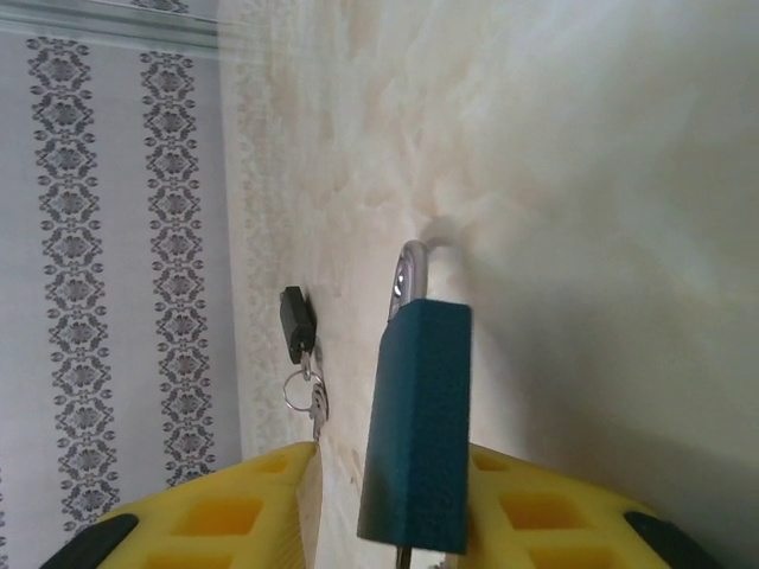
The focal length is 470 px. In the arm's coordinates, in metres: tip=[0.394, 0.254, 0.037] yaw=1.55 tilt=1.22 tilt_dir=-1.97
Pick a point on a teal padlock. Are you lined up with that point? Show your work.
Teal padlock: at (418, 415)
Going straight down, the gripper lands at: (494, 444)
Gap right in the picture ≈ 0.023 m, ignoring height (the point only appears left of the landing spot because of the viewpoint)
Gap up in the picture ≈ 0.018 m
Picture right, in the arm's axes = (cos(yaw), sin(yaw)) = (cos(1.55), sin(1.55)) = (0.021, 1.000)
Picture up, in the arm's axes = (-sin(yaw), cos(yaw)) = (-1.000, 0.021)
Move = gap right × picture right + gap up × picture up = 0.023 × (0.021, 1.000) + 0.018 × (-1.000, 0.021) = (-0.018, 0.023) m
Goal = tip + move = (0.394, 0.254) + (-0.018, 0.023) = (0.376, 0.277) m
Length of the move = √((-0.018)² + 0.023²) = 0.029 m
Lined up (within 0.02 m)? 0.029 ≥ 0.02, so no
